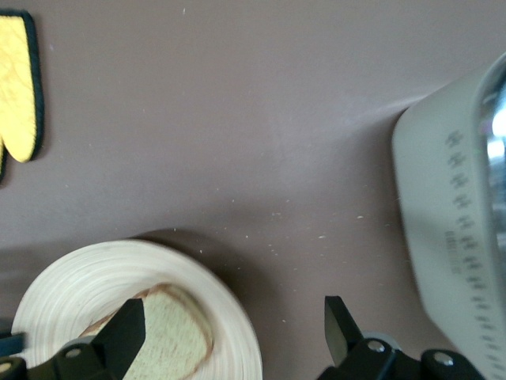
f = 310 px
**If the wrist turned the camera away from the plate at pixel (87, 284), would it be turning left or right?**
right

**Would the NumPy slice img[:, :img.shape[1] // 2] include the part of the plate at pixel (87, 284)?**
yes

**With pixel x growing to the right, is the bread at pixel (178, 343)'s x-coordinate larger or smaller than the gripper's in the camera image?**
smaller

